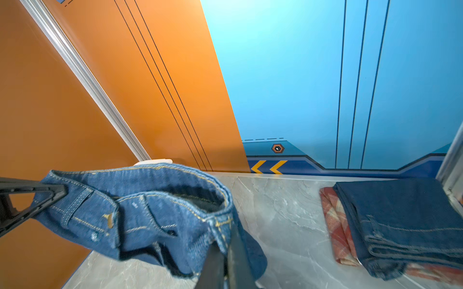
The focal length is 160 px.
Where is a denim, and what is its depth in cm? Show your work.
Pixel: (405, 224)
Edge pixels: (396, 179), (402, 274)
Span in the image = √((402 − 396)² + (274 − 179)²) = 95 px
Real span ≈ 21.2 cm
Depth = focal length × real span / span in the image = 160 × 21.2 / 95 = 35.7 cm
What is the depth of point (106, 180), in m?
0.236
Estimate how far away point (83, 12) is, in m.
0.556
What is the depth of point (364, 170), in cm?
55.0
